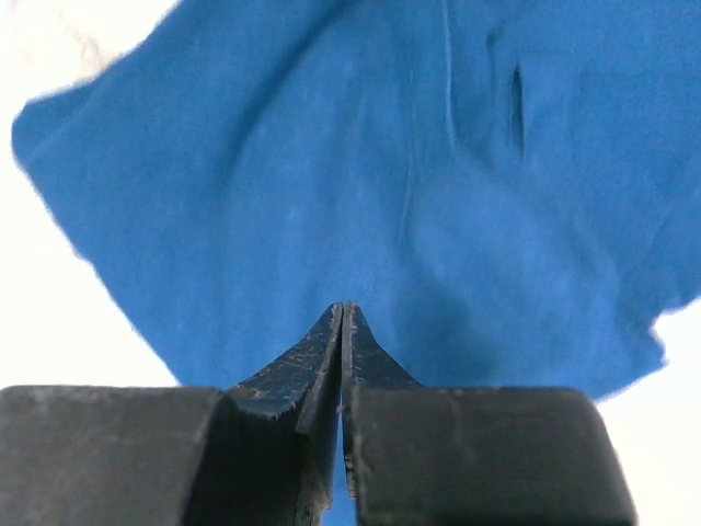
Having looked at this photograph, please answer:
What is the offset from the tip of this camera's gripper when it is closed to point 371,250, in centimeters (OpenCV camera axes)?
(1.1, -2.3, 4.6)

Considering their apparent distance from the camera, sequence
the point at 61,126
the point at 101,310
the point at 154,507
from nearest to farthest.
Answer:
1. the point at 154,507
2. the point at 61,126
3. the point at 101,310

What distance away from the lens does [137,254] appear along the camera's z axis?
207mm

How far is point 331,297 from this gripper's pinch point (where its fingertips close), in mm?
53

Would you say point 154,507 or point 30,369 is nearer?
point 154,507

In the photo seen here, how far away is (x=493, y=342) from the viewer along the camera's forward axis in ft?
0.616

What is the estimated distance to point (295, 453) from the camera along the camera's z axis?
0.054 m

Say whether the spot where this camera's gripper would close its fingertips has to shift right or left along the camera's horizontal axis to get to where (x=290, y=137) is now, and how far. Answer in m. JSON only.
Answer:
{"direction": "left", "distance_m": 0.026}

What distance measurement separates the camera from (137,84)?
0.643ft

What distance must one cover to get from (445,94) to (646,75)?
8.7 cm

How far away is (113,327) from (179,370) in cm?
4.7

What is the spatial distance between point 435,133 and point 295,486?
0.159 meters

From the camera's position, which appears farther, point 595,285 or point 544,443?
point 595,285

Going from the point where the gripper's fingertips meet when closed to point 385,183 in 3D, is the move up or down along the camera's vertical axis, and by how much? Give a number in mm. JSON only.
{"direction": "up", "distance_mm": 53}

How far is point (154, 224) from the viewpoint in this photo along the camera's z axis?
0.203 metres

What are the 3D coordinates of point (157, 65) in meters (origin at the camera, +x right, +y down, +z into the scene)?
(-0.092, -0.089, 0.194)

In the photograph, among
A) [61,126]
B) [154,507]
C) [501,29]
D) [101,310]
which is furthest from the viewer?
[101,310]

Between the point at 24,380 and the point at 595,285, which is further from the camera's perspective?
the point at 24,380

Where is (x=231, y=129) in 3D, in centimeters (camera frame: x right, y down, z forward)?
(-5.8, -5.9, 19.5)

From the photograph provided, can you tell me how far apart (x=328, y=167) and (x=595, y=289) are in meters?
0.126

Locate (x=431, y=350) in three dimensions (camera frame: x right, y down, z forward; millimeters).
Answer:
(33, 41, 199)

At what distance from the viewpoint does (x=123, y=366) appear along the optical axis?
0.755 feet

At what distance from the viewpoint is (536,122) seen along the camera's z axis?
0.605 feet

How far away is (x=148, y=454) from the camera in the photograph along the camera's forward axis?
3.1cm

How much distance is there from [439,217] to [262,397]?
5.37 inches

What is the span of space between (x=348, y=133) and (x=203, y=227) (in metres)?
0.081

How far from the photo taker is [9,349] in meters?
0.233
